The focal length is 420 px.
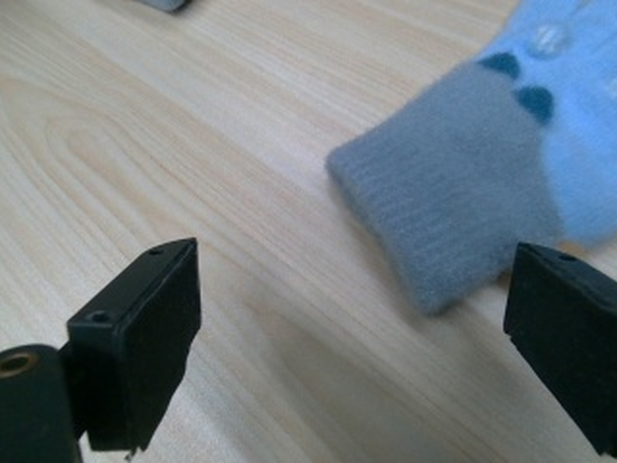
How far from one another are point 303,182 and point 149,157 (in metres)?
0.059

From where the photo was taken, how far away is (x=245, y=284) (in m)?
0.129

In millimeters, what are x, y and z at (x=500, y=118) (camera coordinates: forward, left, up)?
(120, -55, 33)

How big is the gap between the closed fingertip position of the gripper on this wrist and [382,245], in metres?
0.013

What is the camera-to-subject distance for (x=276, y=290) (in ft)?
0.416

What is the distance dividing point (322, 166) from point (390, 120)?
27mm

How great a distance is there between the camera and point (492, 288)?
117mm

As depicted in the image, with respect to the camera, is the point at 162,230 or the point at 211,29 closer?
the point at 162,230

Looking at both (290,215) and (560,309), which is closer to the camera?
(560,309)

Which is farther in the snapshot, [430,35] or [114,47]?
[114,47]

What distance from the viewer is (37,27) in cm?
19.4

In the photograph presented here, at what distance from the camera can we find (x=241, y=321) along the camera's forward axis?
0.409ft

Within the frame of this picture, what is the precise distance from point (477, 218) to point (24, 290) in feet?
0.474

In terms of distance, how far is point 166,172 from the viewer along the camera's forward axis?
15.0cm

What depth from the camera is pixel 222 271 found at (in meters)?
0.132

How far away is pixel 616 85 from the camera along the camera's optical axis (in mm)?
124

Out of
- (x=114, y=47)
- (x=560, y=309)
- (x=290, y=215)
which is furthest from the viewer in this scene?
(x=114, y=47)

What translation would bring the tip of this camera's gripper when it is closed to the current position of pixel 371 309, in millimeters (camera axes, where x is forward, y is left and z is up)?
(8, -8, -16)

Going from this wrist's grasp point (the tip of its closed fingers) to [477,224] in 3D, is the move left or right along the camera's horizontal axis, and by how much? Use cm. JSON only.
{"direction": "right", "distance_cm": 3.4}

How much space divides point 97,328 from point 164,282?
16 mm

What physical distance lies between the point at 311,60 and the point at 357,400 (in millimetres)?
122

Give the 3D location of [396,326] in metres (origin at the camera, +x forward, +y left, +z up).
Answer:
(0.117, -0.025, -0.027)

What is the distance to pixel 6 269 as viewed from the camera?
5.68 inches

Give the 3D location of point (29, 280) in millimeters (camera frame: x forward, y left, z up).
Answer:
(141, 94, -17)

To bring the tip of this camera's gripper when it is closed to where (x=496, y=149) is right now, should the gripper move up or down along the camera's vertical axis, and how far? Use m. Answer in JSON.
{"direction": "up", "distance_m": 0.029}

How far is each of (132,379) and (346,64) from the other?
134mm

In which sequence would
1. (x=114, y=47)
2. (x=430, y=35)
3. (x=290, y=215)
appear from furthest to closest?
(x=114, y=47)
(x=430, y=35)
(x=290, y=215)
